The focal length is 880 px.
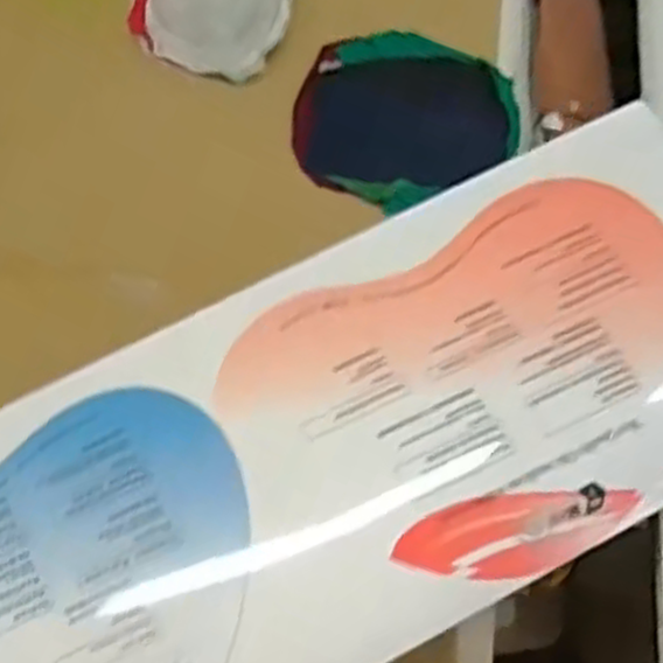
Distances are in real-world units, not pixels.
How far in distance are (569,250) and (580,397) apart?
0.097 metres

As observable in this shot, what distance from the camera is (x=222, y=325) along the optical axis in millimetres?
551

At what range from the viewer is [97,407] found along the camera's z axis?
1.695 ft

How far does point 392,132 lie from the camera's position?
0.803 meters

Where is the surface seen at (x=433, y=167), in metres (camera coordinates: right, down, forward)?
(0.081, -0.136, 0.799)

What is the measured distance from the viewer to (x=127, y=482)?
1.616 feet

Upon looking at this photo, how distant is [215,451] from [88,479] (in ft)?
0.250

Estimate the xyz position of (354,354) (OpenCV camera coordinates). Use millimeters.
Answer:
(11, 16, 541)

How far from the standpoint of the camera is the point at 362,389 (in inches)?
20.89

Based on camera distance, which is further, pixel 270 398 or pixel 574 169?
pixel 574 169

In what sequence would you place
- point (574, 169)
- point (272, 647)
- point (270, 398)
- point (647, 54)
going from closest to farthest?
point (272, 647)
point (270, 398)
point (574, 169)
point (647, 54)

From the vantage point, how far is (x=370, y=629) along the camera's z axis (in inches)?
18.68

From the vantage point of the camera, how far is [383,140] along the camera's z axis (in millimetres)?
799

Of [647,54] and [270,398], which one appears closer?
[270,398]

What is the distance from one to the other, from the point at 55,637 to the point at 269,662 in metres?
0.116

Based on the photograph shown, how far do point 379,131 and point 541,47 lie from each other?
20.8cm

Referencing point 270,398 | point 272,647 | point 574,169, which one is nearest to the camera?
point 272,647

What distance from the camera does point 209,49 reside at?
79.9 cm

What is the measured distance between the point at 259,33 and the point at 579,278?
15.35 inches

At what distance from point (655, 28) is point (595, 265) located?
1.337 feet

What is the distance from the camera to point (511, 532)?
0.514 m

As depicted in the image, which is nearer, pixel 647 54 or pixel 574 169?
pixel 574 169

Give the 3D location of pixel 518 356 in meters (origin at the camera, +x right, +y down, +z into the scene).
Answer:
(0.108, 0.018, 0.552)
